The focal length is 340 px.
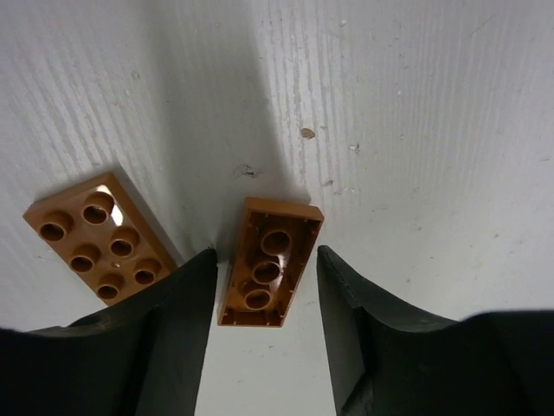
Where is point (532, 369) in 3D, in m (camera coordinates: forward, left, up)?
(0.031, -0.023, -0.015)

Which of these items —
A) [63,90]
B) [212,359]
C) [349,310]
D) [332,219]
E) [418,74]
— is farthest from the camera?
[212,359]

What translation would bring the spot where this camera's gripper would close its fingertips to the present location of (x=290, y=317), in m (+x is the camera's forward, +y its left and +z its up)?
(0.033, -0.011, -0.038)

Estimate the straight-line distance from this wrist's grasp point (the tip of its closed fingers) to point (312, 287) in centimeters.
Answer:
3.9

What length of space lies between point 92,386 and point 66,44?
95mm

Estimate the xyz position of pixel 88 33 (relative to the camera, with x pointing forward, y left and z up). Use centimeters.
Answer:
(9.9, 5.6, 5.2)

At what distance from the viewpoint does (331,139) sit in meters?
0.133

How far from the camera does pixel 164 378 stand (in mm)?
79

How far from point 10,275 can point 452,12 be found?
0.193 metres

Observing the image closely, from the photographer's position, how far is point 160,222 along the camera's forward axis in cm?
13.6

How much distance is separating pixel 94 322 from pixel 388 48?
0.122 meters

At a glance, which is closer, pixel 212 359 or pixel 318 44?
pixel 318 44

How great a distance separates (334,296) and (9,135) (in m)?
0.115

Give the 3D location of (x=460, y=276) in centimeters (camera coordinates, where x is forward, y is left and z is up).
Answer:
(19.4, -10.4, -3.8)

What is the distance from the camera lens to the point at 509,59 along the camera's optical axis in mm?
131

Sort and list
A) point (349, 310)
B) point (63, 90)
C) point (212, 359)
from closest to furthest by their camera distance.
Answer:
point (349, 310) → point (63, 90) → point (212, 359)

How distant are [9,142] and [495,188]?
20.0 centimetres

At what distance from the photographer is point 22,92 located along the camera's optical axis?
0.104m

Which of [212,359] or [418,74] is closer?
[418,74]

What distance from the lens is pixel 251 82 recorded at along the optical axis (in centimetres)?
11.6

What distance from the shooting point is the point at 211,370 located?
0.630 ft

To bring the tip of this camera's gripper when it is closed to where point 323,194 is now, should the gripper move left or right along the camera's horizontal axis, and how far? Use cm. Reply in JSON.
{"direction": "right", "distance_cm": 2.4}

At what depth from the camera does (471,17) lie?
0.393 ft

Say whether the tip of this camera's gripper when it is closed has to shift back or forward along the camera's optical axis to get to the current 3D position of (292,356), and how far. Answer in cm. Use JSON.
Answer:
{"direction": "forward", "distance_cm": 5.1}

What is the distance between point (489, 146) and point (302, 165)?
0.086 meters

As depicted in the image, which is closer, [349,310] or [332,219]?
[349,310]

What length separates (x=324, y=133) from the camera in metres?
0.131
